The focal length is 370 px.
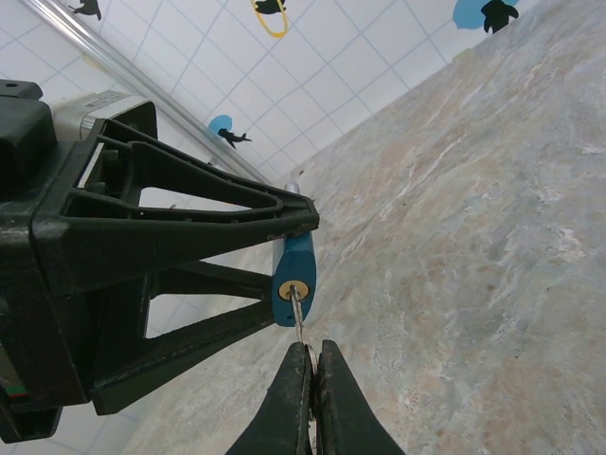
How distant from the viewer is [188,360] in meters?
0.128

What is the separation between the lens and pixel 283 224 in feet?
0.395

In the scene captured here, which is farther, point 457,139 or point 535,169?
point 457,139

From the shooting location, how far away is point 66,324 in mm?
97

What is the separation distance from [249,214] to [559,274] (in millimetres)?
189

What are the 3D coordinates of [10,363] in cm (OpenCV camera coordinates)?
(-7.8, 3.6, 9.6)

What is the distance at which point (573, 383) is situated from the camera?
172 millimetres

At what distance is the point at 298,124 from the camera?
73.5 cm

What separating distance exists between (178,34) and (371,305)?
0.616 metres

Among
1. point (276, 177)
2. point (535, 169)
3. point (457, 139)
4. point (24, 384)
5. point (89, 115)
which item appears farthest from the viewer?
point (276, 177)

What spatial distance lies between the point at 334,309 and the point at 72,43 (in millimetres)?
738

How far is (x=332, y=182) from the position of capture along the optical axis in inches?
22.21

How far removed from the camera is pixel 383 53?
576mm

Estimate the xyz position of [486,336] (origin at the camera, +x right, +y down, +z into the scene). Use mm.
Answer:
(107, 65, 219)

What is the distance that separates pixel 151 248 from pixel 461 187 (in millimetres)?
291

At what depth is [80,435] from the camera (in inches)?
21.48

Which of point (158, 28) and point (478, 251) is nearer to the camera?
point (478, 251)

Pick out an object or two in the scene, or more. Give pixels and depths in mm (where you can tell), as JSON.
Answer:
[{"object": "brass disc", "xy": [286, 287], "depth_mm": 128}, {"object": "key", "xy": [298, 323]}]
